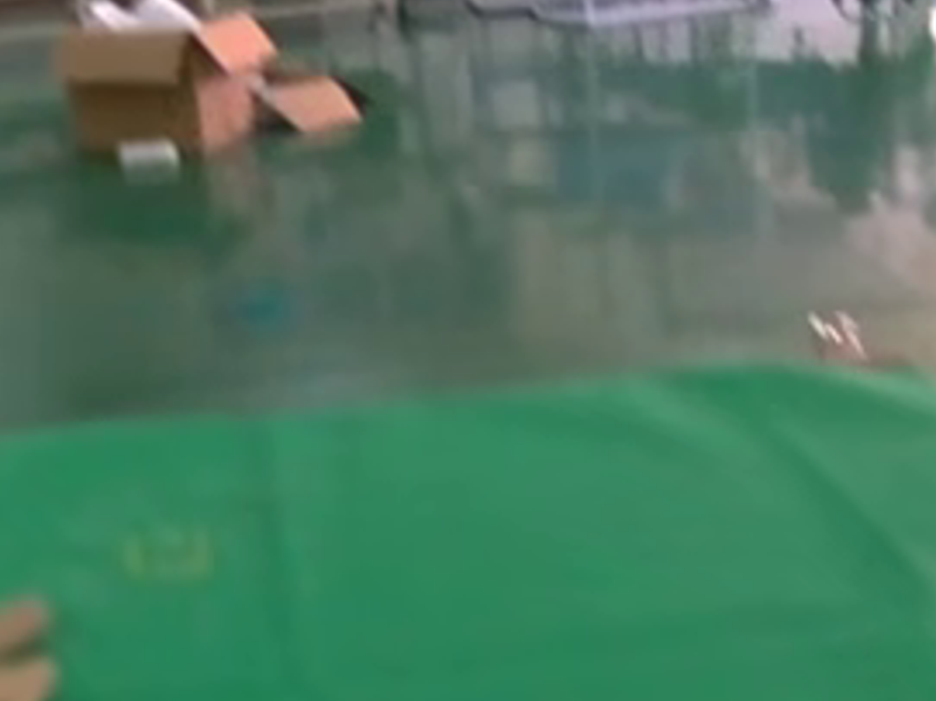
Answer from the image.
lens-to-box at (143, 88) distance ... 433 centimeters.
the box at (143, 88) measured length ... 62 centimeters.
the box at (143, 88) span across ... 35 centimeters.
